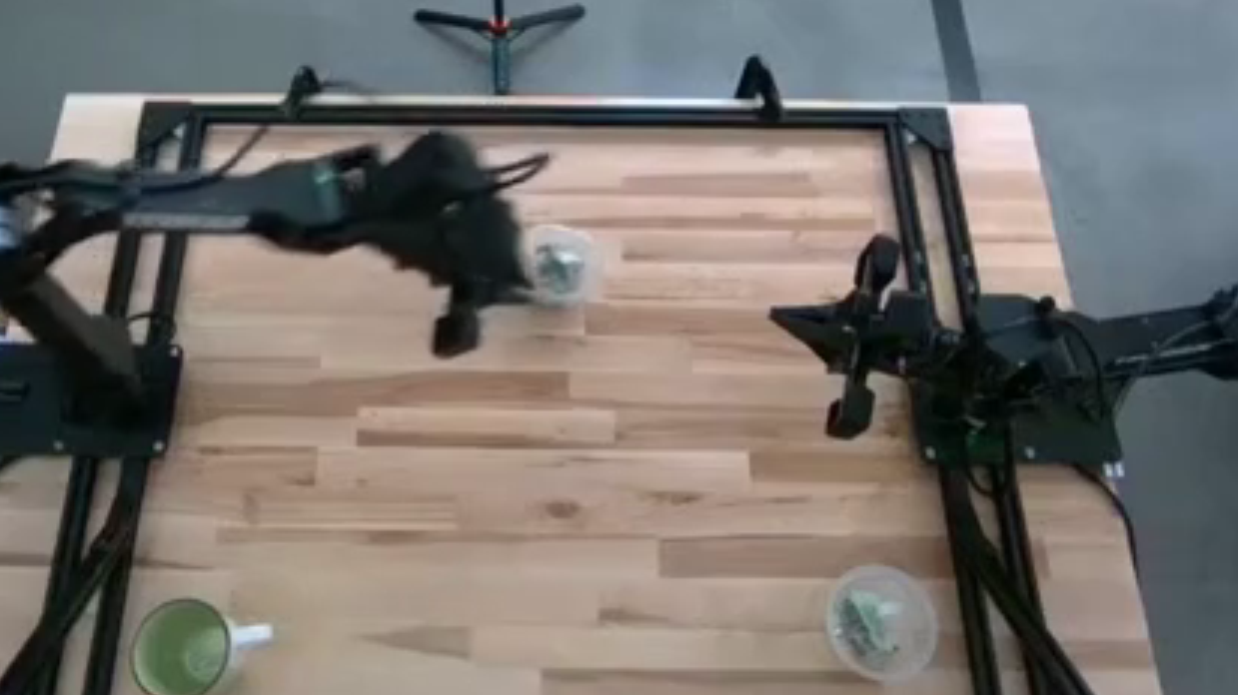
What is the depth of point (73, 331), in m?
0.831
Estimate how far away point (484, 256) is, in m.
0.839
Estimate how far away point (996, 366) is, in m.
0.804
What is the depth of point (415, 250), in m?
0.848
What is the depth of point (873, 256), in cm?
88.4
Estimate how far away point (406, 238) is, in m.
0.838
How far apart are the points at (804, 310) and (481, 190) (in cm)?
32.1
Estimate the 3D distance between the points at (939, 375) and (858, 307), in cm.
9.2
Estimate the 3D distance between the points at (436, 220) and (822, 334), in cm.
36.9
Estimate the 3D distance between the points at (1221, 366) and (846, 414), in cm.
40.5
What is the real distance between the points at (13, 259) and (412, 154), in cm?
29.9
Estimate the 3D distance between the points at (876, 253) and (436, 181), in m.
0.416
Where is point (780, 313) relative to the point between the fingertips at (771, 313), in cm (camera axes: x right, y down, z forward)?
0.7, 0.0, -0.6
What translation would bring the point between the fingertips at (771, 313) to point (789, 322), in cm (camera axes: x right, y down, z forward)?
1.4, 0.8, -1.2
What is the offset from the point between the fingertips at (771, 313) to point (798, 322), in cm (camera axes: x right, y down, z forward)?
2.2, 0.8, -1.4
